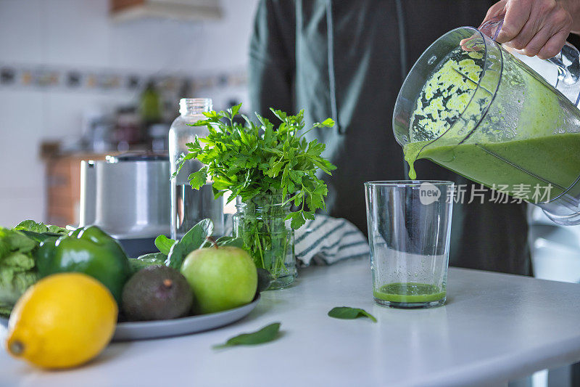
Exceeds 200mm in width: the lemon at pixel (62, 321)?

no

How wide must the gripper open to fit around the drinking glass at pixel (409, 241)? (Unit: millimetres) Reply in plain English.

85mm

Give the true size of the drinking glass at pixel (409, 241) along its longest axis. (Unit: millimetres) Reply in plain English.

I'd put the drinking glass at pixel (409, 241) at 134mm.

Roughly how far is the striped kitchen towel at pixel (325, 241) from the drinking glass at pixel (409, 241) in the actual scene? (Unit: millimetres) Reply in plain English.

Close to 265mm.

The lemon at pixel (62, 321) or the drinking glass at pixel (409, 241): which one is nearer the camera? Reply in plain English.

The lemon, it seems.

